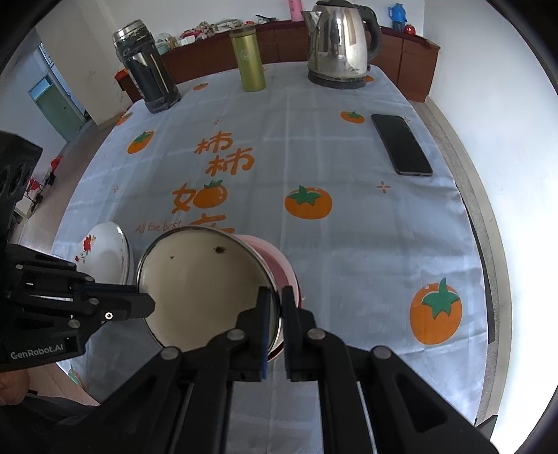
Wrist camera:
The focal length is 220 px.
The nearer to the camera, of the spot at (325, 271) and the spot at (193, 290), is the spot at (193, 290).
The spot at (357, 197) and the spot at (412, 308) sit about 16.4 cm from each other.
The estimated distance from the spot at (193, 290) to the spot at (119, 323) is 21.8 cm.
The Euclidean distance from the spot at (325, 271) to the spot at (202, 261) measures 14.5 cm.
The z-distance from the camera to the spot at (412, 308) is 20.4 cm.
